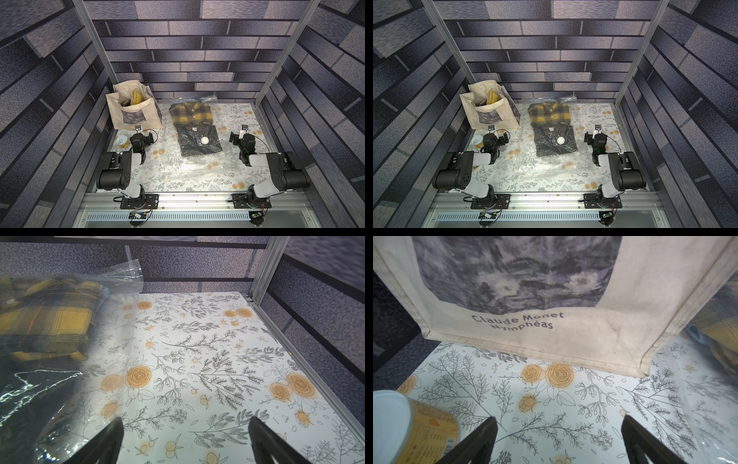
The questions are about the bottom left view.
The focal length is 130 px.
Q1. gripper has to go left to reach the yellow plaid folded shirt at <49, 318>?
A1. yes

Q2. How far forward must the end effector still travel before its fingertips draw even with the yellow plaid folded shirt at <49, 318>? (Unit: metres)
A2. About 0.14 metres.

